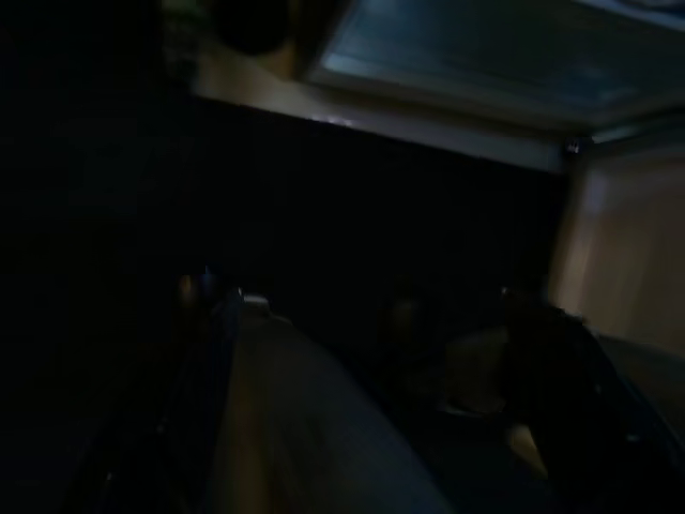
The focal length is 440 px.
Query: Pixel x=350, y=24: more than 79 centimetres from the lens or not? Yes or no?
Result: No
Query: Pixel x=195, y=86 and pixel x=613, y=367: distance, in centimetres?
Result: 61.5 centimetres
Query: By what amount is pixel x=382, y=140 deeper than pixel x=613, y=367, in centimetres?
Result: 58.7 centimetres
